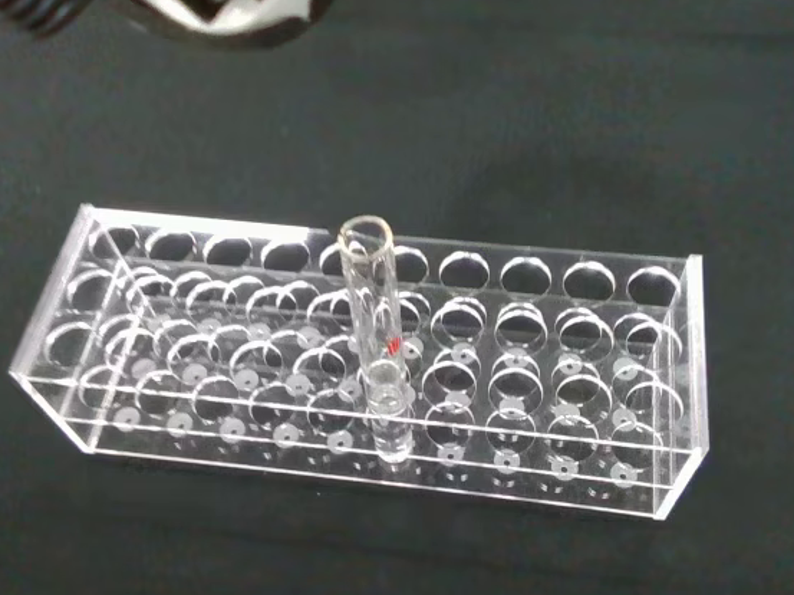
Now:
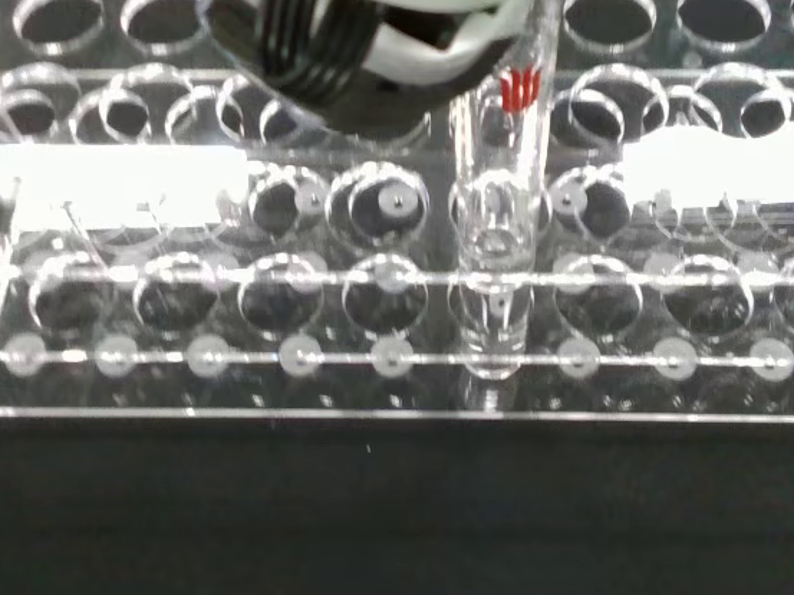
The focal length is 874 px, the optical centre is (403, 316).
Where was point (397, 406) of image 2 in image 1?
[338, 473]
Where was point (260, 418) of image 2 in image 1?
[258, 471]
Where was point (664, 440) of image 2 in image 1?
[492, 508]
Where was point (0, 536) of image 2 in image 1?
[103, 527]
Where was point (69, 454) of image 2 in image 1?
[146, 484]
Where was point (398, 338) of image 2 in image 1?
[343, 432]
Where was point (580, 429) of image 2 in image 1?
[444, 497]
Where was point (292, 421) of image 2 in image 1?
[276, 476]
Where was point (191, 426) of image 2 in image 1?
[218, 471]
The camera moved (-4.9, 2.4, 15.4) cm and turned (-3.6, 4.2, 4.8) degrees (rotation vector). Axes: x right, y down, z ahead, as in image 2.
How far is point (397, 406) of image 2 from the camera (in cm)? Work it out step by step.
Same point in image 1: (338, 473)
Lens distortion: small
With the camera's turn undone = (338, 473) rotated by (3.6, -4.2, -4.8) degrees = (285, 425)
Parallax in x = 285 - 397 = -112 px
Pixels from centre = 285 - 403 = -118 px
Depth = (focal length × move right - pixels from centre × move ahead) / parallax = (874 × (-4.9) - (-118) × 15.4) / (-112) = (-4282.6 - (-1817.2)) / (-112) = -2465.4 / (-112) = 22.0 cm
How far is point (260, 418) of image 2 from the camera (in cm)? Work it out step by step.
Same point in image 1: (258, 471)
Lens distortion: small
With the camera's turn undone = (258, 471) rotated by (3.6, -4.2, -4.8) degrees = (204, 431)
Parallax in x = 204 - 260 = -56 px
Pixels from centre = 204 - 403 = -199 px
Depth = (focal length × move right - pixels from centre × move ahead) / parallax = (874 × (-4.9) - (-199) × 15.4) / (-56) = (-4282.6 - (-3064.6)) / (-56) = -1218 / (-56) = 21.8 cm
